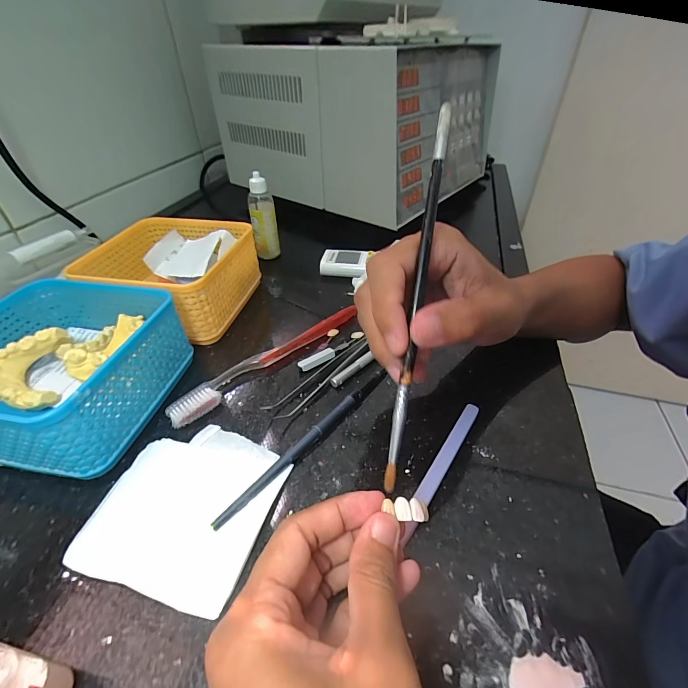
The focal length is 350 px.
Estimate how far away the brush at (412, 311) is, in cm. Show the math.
Opposite edges: (448, 102), (387, 494)
Actual size parallel to the image plane ≈ 19.3 cm
Size in pixels = √((448 - 387)² + (494 - 102)²) = 397 px
Depth = focal length × actual size / size in pixels = 350 × 19.3 / 397 = 17.0 cm
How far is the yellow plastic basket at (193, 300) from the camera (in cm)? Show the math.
Opposite edges: (63, 273), (261, 273)
Actual size parallel to the image plane ≈ 19.5 cm
Size in pixels = 261 - 63 = 198 px
Depth = focal length × actual size / size in pixels = 350 × 19.5 / 198 = 34.5 cm
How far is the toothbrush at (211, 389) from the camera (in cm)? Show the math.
Opposite edges: (170, 424), (351, 305)
Actual size parallel to the image plane ≈ 18.3 cm
Size in pixels = √((351 - 170)² + (424 - 305)²) = 217 px
Depth = focal length × actual size / size in pixels = 350 × 18.3 / 217 = 29.5 cm
